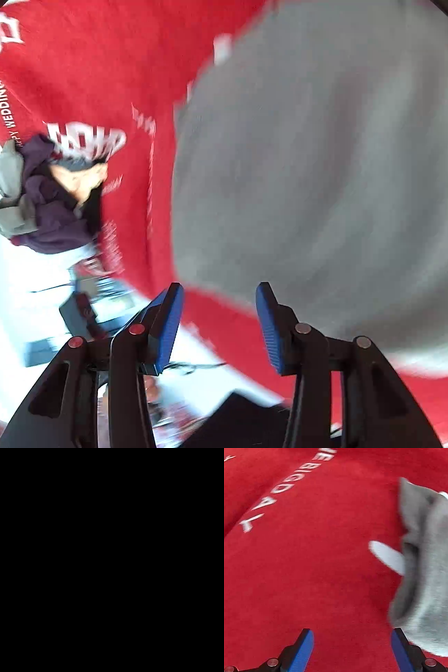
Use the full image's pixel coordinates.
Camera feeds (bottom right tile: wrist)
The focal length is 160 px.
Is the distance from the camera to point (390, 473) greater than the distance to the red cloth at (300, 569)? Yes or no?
Yes.
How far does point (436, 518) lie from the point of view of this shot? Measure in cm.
The depth is 21 centimetres.
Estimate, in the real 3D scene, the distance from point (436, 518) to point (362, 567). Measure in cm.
Looks like 15 centimetres.
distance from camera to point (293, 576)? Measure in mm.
Somewhere near 167 millimetres.
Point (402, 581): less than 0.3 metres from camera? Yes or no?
Yes.
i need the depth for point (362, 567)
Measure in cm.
Its depth is about 18 centimetres.
